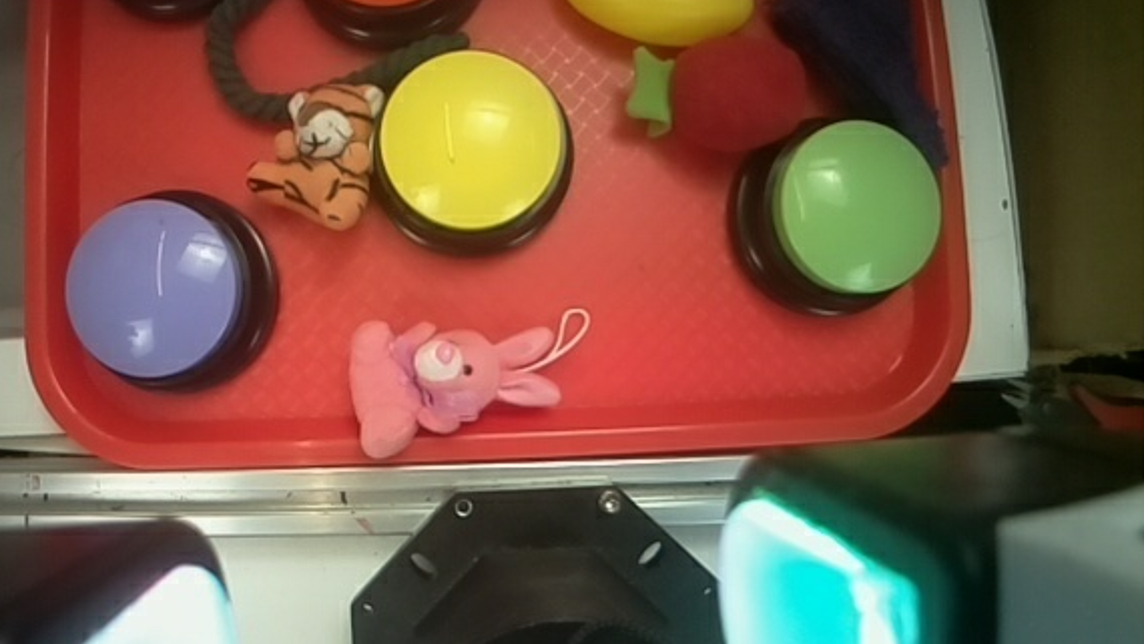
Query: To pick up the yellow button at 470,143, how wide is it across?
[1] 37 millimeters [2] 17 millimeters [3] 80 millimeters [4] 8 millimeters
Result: [3]
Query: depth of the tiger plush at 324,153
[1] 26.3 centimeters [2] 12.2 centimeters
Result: [1]
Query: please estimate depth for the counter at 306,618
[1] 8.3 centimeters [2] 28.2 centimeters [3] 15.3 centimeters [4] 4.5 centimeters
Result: [2]
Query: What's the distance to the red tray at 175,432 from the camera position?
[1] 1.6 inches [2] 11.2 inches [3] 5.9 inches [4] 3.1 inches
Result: [2]
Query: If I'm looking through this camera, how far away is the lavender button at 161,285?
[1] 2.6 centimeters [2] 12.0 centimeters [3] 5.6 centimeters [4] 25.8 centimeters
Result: [4]
